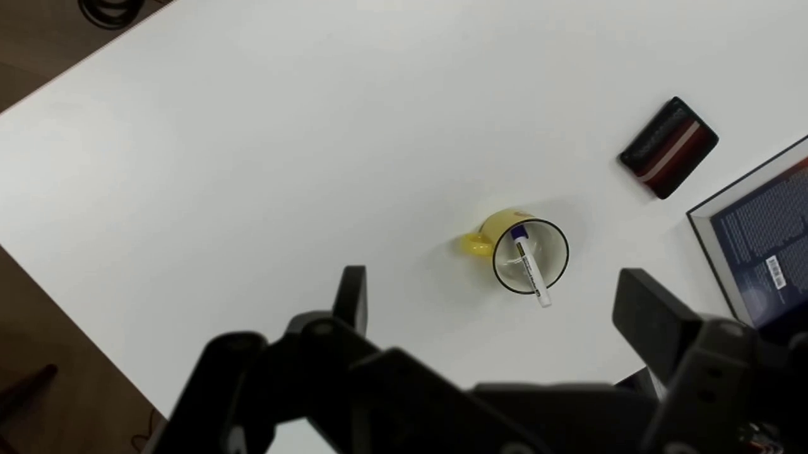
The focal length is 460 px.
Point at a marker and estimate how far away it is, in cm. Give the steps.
Pixel: (517, 232)
Edges: (516, 226), (547, 306)
Size in the image = sqrt((547 - 516)^2 + (306 - 226)^2) = 86 px
True size ≈ 10.8 cm
Distance = focal length * true size / size in the image = 460 * 10.8 / 86 = 57.8 cm
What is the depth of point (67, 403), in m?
1.399
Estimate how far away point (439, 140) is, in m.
0.594
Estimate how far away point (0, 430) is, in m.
1.383
